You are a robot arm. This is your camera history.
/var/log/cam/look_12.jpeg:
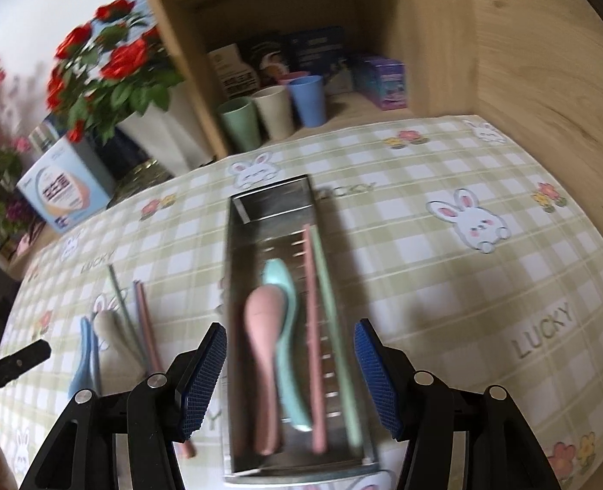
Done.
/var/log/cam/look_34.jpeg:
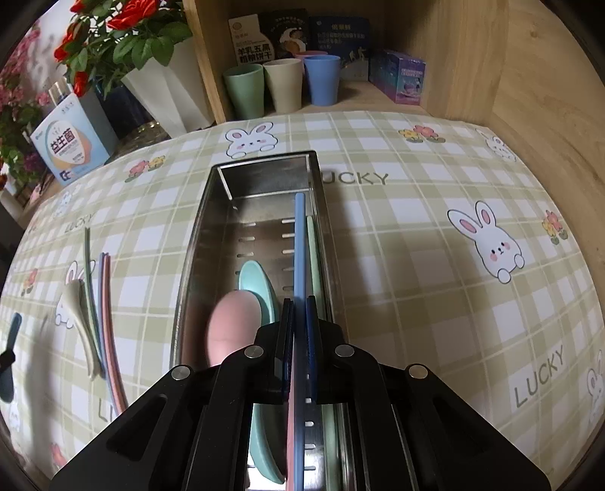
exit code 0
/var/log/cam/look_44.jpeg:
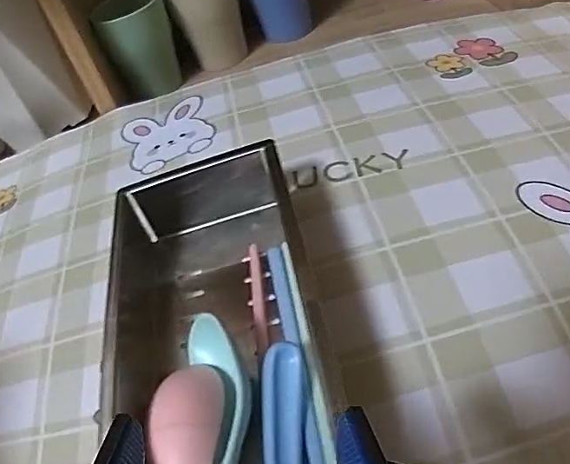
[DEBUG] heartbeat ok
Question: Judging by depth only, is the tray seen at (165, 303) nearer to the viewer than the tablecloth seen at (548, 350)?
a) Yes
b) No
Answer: b)

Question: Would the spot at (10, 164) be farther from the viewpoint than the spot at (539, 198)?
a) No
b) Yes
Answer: b)

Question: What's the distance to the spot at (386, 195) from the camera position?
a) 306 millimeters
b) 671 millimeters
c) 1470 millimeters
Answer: a)

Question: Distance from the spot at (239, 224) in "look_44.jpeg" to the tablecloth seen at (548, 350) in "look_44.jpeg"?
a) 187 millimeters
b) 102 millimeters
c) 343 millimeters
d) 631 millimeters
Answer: a)

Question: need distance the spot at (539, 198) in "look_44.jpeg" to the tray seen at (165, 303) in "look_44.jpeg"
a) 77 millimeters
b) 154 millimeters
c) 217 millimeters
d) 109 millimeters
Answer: c)

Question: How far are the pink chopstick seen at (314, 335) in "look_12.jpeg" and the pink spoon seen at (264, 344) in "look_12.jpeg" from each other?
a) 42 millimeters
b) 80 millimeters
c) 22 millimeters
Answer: a)

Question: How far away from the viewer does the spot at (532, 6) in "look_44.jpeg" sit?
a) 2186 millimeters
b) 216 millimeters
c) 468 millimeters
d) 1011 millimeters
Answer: c)

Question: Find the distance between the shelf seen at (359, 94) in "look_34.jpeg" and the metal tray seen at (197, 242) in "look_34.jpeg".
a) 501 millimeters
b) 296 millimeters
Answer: a)

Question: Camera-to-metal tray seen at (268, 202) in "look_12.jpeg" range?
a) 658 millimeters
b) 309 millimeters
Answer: b)

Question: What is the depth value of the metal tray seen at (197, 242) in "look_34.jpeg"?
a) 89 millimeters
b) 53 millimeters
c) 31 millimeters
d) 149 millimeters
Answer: d)

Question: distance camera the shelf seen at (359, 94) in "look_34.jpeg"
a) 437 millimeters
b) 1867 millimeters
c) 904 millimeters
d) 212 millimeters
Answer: a)

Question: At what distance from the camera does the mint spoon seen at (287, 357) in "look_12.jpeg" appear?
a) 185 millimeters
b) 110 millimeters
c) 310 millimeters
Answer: a)

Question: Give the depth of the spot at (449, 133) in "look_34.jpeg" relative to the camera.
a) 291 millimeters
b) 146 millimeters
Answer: a)

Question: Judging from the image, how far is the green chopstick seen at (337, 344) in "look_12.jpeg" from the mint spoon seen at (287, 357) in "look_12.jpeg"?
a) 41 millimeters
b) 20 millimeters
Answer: a)

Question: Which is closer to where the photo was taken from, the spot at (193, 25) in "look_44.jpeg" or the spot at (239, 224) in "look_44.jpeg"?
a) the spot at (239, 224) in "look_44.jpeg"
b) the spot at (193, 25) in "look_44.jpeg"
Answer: a)

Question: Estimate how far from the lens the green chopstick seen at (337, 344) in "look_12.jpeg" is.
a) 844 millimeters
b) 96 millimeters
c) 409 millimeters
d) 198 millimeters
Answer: d)

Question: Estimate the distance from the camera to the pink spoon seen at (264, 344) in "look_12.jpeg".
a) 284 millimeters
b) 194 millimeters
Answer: b)

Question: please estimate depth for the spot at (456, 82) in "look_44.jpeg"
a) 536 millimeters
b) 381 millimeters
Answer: b)

